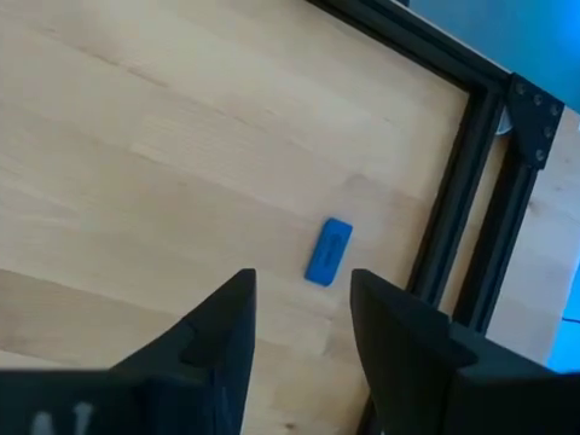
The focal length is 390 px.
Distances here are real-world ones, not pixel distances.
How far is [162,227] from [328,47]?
17.7cm

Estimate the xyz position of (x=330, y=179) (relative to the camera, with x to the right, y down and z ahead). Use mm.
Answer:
(30, -29, 298)

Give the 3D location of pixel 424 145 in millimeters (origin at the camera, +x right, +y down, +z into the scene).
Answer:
(110, -59, 324)

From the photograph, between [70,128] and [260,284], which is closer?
[70,128]

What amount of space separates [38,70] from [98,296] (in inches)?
5.68

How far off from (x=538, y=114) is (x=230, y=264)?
281 millimetres

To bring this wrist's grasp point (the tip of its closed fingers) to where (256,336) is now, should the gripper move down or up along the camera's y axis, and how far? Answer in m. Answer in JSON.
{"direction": "down", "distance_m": 0.069}

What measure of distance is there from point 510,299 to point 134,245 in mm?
321

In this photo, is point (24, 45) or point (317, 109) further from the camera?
point (317, 109)

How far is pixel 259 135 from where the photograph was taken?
0.906ft

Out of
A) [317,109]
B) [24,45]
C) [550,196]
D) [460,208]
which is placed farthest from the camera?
[550,196]

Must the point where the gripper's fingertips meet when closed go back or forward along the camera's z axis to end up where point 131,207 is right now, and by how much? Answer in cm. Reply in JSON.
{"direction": "forward", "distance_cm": 14.2}

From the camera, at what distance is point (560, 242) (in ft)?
1.216

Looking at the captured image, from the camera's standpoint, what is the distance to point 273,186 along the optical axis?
11.14 inches

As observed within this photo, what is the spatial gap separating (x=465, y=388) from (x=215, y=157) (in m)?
0.232

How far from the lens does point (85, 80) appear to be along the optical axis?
0.236 m

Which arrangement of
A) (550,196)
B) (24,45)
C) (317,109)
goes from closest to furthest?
(24,45) → (317,109) → (550,196)

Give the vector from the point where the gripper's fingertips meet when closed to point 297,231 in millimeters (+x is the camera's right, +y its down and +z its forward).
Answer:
(-1, -8, 183)

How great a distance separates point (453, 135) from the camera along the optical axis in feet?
1.094

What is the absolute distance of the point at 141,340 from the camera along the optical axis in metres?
0.260

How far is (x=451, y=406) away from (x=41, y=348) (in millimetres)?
259

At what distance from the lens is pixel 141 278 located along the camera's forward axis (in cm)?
25.7

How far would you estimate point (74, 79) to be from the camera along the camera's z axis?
0.234 m

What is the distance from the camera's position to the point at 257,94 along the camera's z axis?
0.274 metres

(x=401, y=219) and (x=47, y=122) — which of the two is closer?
(x=47, y=122)

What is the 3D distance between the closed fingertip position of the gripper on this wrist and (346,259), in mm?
202

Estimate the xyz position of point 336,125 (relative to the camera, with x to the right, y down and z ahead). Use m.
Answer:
(0.035, -0.070, 0.296)
